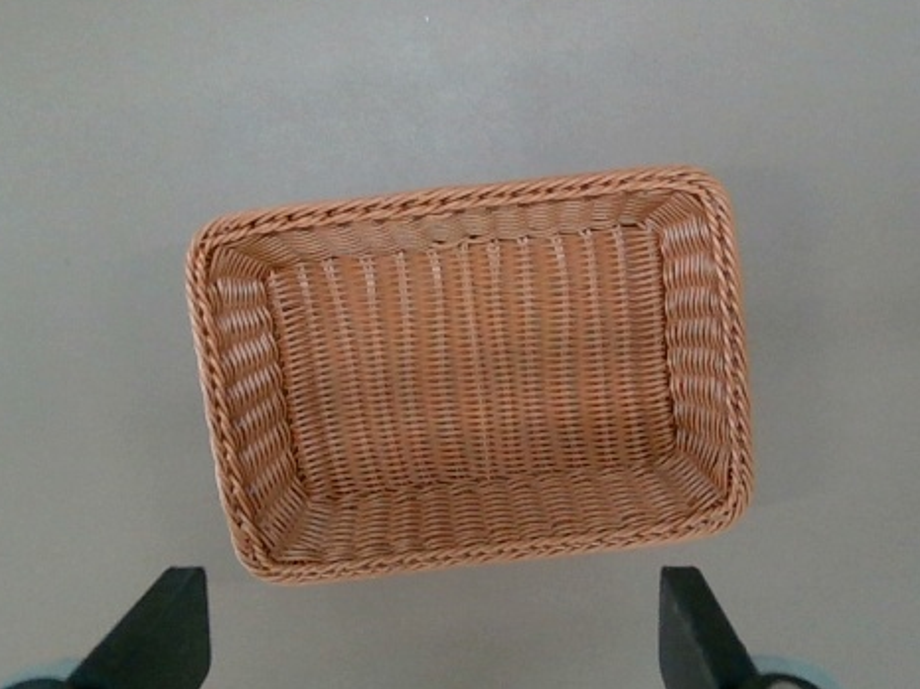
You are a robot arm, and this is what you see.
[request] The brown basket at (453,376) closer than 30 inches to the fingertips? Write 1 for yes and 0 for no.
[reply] 1
